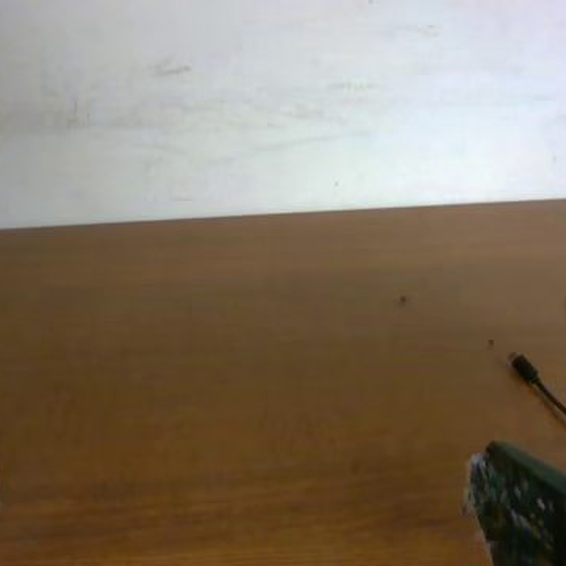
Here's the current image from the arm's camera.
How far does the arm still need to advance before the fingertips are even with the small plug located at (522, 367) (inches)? 8.9 in
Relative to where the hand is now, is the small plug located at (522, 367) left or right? Right
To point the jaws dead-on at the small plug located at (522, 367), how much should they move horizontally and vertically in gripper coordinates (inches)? Right: 7.8 in; down: 5.4 in
